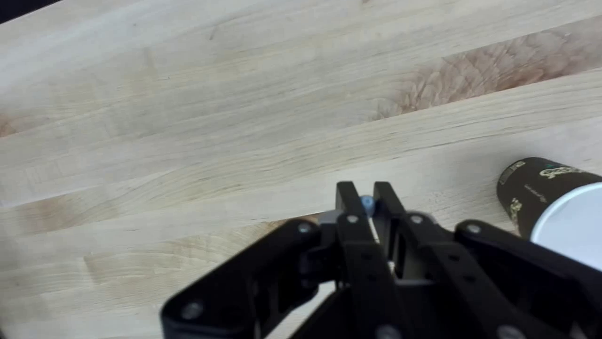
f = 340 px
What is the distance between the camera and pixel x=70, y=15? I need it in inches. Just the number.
13.9

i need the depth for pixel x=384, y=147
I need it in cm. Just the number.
34.6

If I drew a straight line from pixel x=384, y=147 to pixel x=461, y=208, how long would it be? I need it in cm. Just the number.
10.2

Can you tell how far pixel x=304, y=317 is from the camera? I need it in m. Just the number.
0.426

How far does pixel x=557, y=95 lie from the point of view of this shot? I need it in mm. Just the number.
309

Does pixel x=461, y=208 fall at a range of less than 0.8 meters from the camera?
Yes

